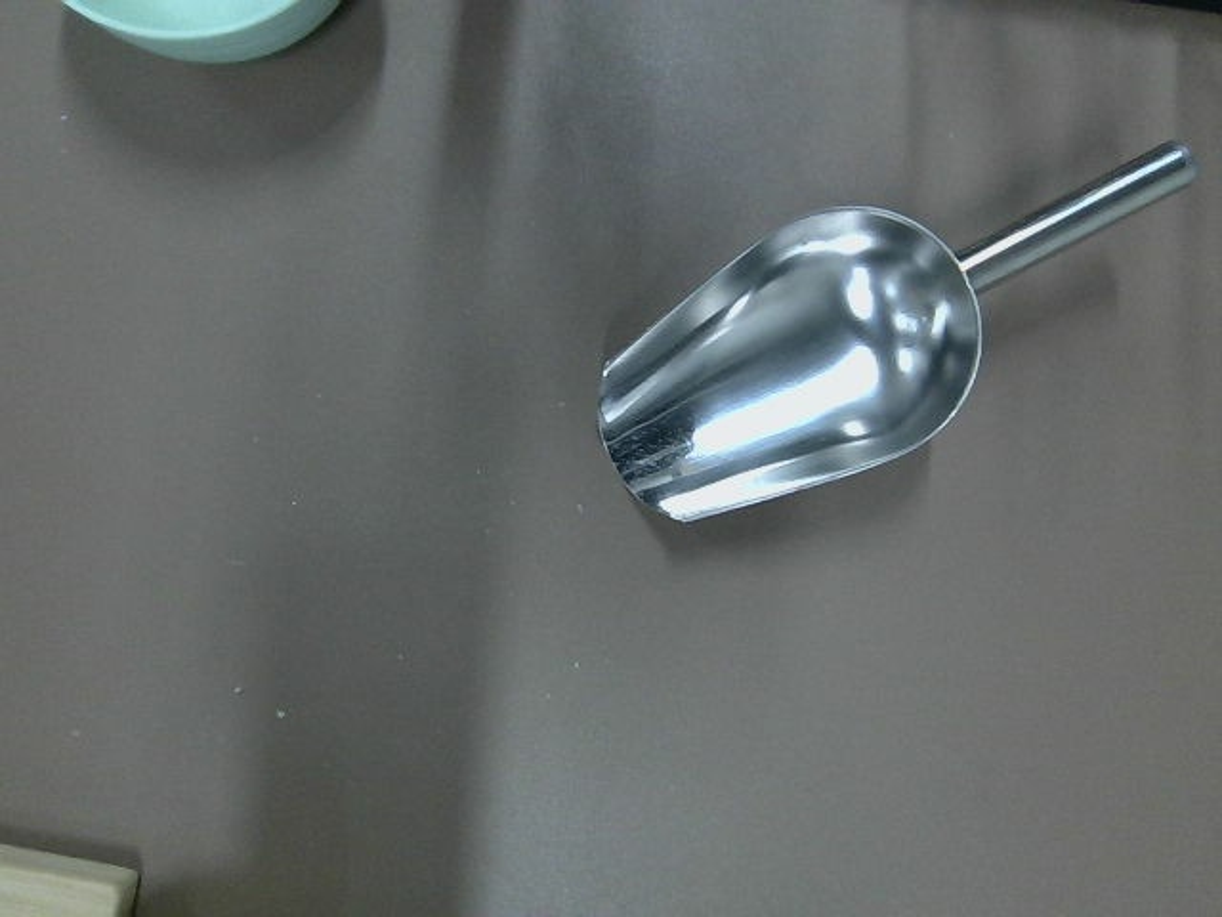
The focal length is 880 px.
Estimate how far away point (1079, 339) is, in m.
0.370
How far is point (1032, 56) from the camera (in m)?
0.382
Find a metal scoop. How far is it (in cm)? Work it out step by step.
Location: (825, 352)
Endpoints: (864, 209), (944, 424)
Size in pixels = sqrt((944 - 864)^2 + (424 - 209)^2) = 229 px
Physical size: about 8.6 cm
Distance = focal length * physical size / size in pixels = 880 * 8.6 / 229 = 33.0 cm
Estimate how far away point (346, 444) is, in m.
0.357
